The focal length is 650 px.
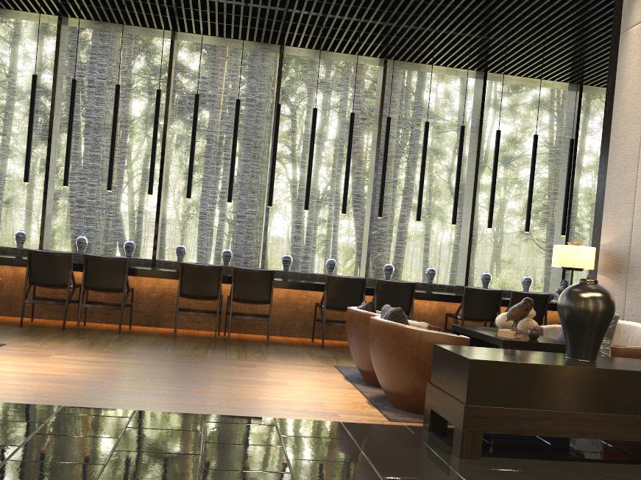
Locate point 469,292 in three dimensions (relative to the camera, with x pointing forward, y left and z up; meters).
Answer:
(7.52, -1.72, -0.61)

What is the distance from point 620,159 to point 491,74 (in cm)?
399

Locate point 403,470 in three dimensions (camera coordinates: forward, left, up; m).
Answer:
(3.03, -0.39, -1.09)

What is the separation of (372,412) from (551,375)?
1.27m

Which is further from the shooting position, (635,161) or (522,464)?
(635,161)

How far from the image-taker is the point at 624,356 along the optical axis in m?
4.58

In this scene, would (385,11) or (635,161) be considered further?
(385,11)

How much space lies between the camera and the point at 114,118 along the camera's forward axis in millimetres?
7732

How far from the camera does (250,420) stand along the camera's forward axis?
3710mm

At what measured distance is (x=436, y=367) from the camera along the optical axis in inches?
152

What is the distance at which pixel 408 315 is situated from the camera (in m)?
7.58

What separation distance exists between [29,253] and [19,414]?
12.5 feet

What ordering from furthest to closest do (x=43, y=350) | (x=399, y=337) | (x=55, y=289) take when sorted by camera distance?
(x=55, y=289), (x=43, y=350), (x=399, y=337)

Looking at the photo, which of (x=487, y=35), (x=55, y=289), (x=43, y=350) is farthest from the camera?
(x=487, y=35)

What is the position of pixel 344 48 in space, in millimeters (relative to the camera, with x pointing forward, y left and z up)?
(9168, -323, 2643)

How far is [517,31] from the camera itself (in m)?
8.01

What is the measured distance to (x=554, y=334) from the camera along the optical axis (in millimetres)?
5874

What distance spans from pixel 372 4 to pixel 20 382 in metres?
5.82

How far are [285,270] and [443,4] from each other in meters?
4.02

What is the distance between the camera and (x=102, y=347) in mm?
5890

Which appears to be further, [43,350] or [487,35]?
[487,35]

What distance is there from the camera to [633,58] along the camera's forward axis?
614cm

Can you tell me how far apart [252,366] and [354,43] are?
513cm
